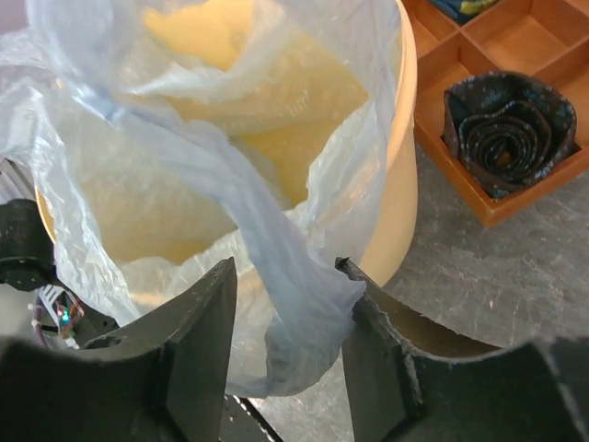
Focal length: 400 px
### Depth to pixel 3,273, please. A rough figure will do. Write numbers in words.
forty centimetres

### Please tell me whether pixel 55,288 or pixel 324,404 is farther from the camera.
pixel 55,288

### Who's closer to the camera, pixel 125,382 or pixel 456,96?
pixel 125,382

